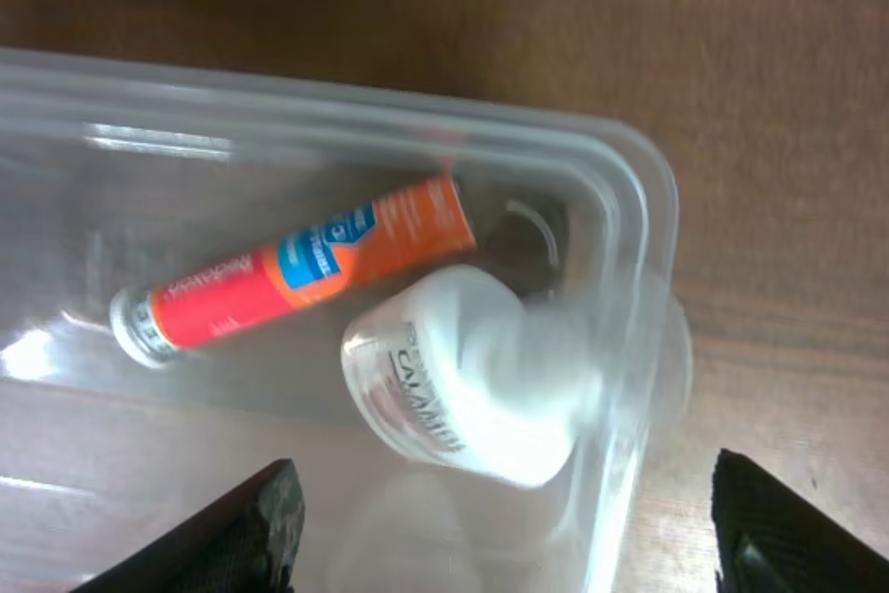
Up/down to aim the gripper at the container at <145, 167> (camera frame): Up
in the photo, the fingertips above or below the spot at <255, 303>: Below
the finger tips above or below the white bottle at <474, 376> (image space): Below
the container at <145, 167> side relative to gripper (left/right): Left
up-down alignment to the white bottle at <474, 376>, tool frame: 0.020 m down
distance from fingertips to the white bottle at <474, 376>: 0.071 m
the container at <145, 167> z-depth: 0.229 m
